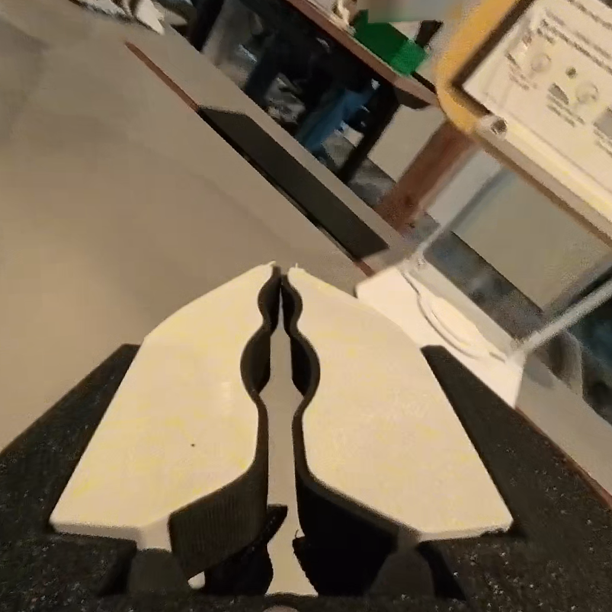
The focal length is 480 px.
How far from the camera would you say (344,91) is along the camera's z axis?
222.3 centimetres

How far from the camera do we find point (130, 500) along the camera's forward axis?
64mm

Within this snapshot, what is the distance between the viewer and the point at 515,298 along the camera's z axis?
346.8cm

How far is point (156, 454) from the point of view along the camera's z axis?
0.234 ft

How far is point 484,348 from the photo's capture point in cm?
48.5

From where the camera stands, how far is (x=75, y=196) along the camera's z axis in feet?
0.951

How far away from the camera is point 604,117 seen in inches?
15.19
